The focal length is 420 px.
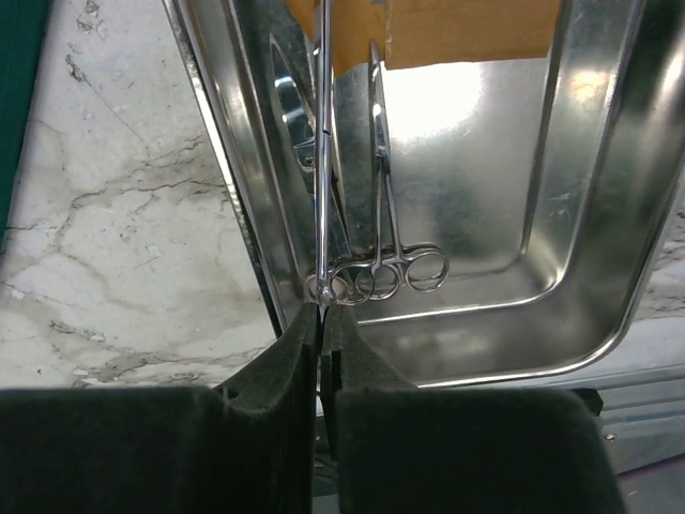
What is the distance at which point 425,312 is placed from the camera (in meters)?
0.239

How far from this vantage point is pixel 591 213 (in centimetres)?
19.9

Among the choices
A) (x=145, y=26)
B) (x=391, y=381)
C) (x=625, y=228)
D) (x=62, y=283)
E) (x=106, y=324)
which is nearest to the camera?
(x=391, y=381)

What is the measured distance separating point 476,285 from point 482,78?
4.32 inches

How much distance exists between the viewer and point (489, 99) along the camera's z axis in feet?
0.552

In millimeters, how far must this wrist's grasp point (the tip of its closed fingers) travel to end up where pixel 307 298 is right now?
76

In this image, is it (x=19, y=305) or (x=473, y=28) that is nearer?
(x=473, y=28)

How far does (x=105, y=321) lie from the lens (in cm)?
23.4

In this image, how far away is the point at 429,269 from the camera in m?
0.221

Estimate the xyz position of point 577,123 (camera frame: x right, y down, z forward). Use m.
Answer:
(0.098, -0.057, 0.176)

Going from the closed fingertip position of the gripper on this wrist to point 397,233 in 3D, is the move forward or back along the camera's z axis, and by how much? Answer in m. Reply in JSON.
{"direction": "forward", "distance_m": 0.056}

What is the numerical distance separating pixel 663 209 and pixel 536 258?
6.7 centimetres

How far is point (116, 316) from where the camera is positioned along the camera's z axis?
0.763 ft

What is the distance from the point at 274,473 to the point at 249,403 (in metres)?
0.014

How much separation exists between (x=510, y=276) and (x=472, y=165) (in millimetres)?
74

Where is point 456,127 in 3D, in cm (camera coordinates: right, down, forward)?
(4.7, -5.4, 17.5)

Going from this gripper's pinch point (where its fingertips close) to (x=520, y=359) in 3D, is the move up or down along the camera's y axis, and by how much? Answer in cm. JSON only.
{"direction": "down", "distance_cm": 3.4}

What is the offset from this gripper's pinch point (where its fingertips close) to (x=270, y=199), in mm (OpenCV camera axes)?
(-26, -44, 38)

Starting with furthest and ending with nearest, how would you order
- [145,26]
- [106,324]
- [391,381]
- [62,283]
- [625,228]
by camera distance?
[106,324]
[62,283]
[625,228]
[145,26]
[391,381]

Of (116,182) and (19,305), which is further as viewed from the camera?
(19,305)

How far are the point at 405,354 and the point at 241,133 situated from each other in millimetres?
139

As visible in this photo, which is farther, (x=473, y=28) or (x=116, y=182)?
(x=116, y=182)

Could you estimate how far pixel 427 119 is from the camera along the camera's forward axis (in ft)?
0.563

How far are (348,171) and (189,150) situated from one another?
0.067 metres

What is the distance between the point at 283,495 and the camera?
0.199 feet

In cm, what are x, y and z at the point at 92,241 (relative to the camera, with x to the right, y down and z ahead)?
(-12.1, -0.8, 20.1)

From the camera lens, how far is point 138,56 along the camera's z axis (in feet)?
0.501
